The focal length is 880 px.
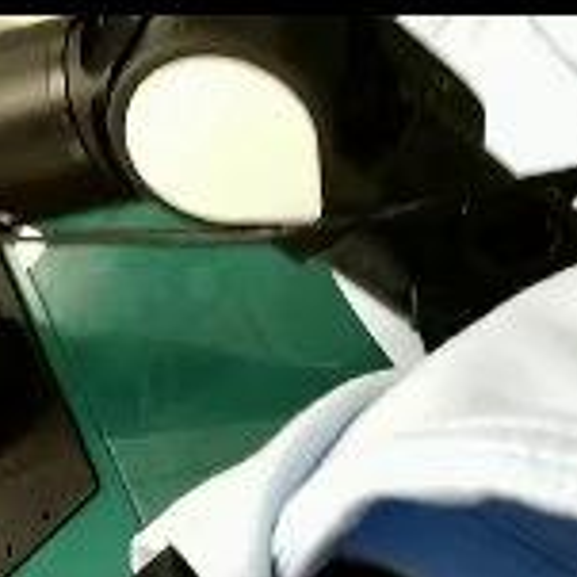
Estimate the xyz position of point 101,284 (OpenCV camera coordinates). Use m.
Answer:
(-0.136, -0.003, 0.634)

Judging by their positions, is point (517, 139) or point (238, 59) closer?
point (238, 59)

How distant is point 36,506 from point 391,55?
479 mm

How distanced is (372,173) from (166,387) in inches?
12.61

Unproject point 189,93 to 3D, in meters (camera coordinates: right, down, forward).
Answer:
(-0.032, -0.061, 0.284)

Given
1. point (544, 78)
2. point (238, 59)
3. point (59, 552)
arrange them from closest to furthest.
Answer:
1. point (238, 59)
2. point (544, 78)
3. point (59, 552)

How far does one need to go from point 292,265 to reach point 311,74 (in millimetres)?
265

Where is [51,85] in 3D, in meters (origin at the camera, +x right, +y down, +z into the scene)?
(-0.086, -0.073, 0.322)

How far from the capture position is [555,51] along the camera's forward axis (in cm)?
45.2

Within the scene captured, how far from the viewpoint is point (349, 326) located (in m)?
0.500

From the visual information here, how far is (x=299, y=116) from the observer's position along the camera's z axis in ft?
0.912

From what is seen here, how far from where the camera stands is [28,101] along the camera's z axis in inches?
12.93

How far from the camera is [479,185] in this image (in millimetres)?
329

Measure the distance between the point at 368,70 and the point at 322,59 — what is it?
20 mm

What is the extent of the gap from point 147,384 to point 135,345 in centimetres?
3.0

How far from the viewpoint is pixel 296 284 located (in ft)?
1.733

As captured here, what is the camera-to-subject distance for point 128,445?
0.595m

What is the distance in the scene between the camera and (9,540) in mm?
659

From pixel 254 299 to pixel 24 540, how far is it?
11.01 inches

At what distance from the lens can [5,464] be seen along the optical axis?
0.673m

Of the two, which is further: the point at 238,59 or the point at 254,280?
the point at 254,280

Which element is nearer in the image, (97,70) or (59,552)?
(97,70)

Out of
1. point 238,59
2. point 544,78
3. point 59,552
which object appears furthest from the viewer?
point 59,552
